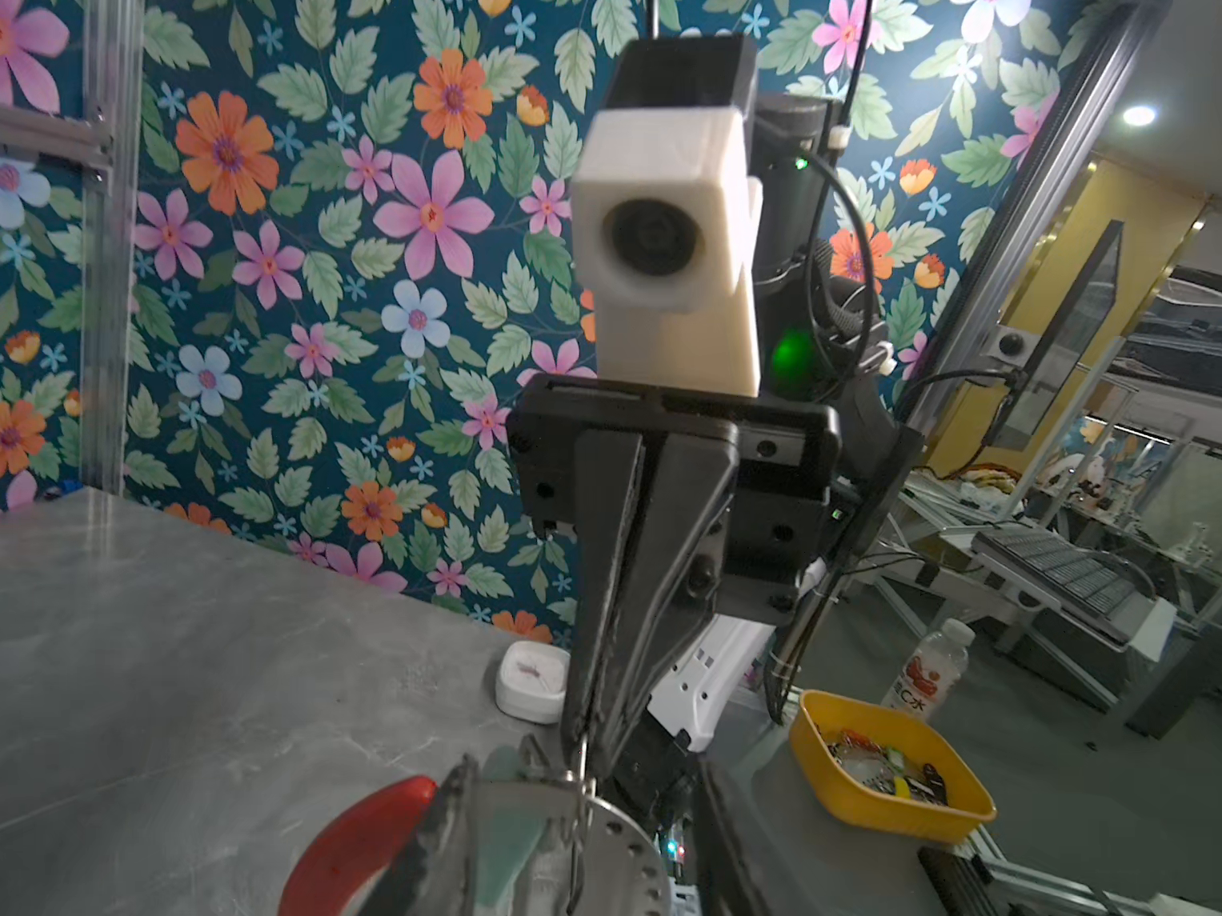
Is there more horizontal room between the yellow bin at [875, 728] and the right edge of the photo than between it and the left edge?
no

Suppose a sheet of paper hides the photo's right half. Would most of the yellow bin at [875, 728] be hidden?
yes

